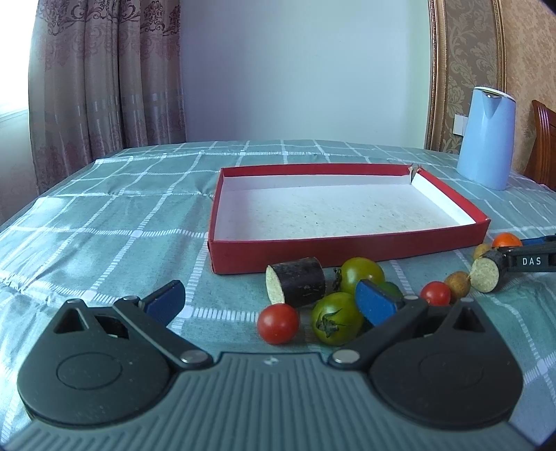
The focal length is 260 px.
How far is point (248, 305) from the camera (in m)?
0.185
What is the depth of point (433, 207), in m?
0.329
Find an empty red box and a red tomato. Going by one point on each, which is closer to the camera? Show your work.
Empty red box: pixel (348, 246), depth ≈ 21.1 cm
Red tomato: pixel (278, 323), depth ≈ 14.5 cm
Comparison: 14.5 < 21.1
Answer: red tomato
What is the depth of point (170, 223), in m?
0.289
